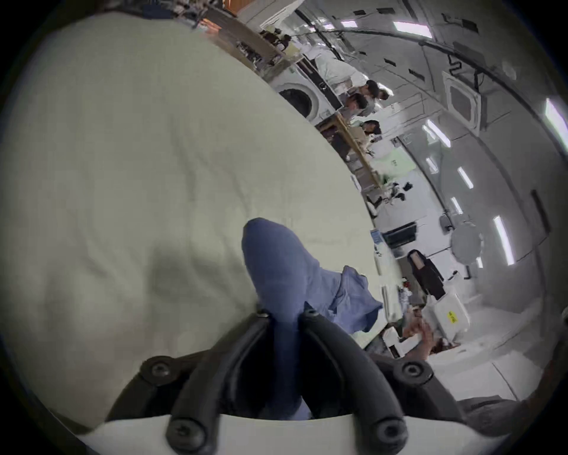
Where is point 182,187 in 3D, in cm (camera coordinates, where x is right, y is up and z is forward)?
(-11.2, 4.5, 16.0)

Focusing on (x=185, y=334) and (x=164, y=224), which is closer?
(x=185, y=334)

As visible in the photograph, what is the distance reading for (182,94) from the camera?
0.622 ft

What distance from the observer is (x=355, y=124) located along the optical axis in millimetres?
1975

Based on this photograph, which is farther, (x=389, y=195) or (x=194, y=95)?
(x=389, y=195)

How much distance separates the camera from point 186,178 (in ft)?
0.548

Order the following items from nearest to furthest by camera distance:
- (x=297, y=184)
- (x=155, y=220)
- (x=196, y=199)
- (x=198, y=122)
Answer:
1. (x=155, y=220)
2. (x=196, y=199)
3. (x=198, y=122)
4. (x=297, y=184)

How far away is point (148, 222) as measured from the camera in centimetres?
12.2

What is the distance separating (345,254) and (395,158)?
5.685 metres

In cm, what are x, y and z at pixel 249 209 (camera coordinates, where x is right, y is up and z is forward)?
(-4.8, 2.6, 23.1)

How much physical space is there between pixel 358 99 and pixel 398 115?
5.155 metres

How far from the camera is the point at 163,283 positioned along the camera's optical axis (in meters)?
0.117

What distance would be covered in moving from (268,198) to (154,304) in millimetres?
219

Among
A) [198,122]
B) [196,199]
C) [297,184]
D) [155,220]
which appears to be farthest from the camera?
[297,184]

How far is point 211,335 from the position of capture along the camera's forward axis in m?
0.131

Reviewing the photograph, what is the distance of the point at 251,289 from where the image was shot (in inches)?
7.38

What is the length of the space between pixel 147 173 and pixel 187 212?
62mm

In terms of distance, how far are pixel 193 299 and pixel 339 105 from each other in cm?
165.7

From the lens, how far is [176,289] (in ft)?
0.407

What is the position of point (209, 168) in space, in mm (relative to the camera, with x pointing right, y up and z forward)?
(-98, 78, 198)

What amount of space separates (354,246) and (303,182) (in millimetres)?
294

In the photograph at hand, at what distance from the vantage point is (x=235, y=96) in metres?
0.320

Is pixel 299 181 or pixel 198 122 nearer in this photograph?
pixel 198 122
